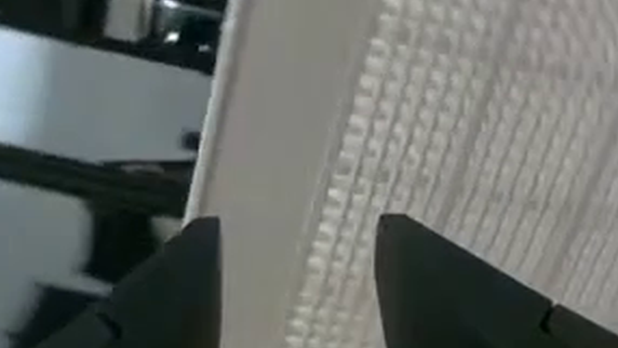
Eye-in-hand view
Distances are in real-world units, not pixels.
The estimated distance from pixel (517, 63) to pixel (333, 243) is 0.050 metres.
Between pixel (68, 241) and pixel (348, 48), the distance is 3.547 metres.
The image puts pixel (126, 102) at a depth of 3.194 metres.
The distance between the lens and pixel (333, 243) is 0.147 metres.
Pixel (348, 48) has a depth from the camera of 0.130 metres.
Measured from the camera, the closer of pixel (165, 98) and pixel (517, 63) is pixel (517, 63).
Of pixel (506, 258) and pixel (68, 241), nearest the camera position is pixel (506, 258).
